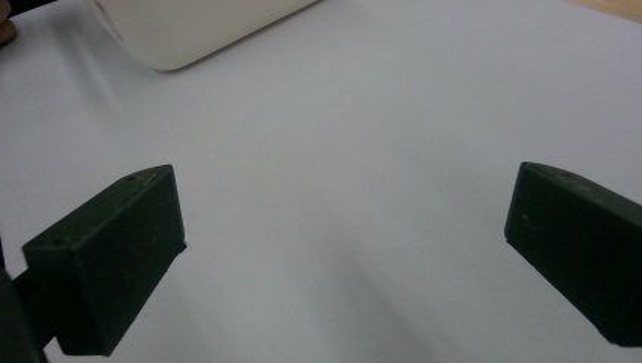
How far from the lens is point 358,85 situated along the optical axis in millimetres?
271

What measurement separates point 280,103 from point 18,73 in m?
0.290

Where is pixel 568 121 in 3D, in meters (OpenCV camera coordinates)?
(0.171, -0.041, 0.225)

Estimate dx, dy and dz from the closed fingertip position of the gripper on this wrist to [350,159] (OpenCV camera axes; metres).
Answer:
(0.011, -0.021, 0.110)

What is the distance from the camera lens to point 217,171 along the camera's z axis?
0.227 meters

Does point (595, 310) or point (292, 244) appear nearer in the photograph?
point (595, 310)

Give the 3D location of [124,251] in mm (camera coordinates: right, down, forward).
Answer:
(-40, 15, 67)

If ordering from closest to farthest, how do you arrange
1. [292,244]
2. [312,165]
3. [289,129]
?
[292,244] < [312,165] < [289,129]

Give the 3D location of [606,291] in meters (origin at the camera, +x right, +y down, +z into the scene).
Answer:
(0.058, 0.022, 0.066)

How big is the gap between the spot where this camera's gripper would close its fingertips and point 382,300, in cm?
7.8

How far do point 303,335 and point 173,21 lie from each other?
0.258 metres

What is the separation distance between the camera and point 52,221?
8.44 inches

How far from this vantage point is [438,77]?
0.268 m

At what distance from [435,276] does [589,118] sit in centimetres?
16.6

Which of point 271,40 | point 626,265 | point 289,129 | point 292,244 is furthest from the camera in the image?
point 271,40

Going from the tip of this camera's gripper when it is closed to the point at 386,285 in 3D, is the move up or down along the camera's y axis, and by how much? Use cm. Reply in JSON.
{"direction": "down", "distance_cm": 4.7}

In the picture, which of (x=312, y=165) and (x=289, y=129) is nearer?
(x=312, y=165)

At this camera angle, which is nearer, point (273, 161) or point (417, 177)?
point (417, 177)

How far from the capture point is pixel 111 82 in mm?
308

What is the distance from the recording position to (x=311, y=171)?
0.720 feet

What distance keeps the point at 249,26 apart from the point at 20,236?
0.248 m

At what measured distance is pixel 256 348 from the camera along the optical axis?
0.156 metres

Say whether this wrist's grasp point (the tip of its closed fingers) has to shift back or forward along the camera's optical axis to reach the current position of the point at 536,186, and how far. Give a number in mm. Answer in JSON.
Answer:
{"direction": "back", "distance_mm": 34}

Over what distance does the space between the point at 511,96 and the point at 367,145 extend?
11.9 cm

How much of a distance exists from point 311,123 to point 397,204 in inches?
3.68

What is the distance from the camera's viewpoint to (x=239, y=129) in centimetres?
25.1

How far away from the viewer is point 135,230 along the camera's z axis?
0.070 metres
